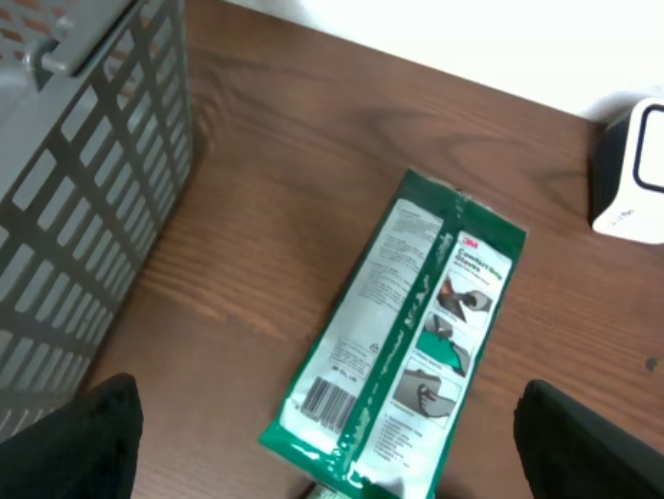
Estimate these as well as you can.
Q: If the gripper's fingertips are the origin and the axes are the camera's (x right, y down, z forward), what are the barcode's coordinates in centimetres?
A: (-0.3, 9.5, 26.8)
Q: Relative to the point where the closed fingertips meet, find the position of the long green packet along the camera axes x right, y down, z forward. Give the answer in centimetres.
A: (2.4, 11.0, 26.6)
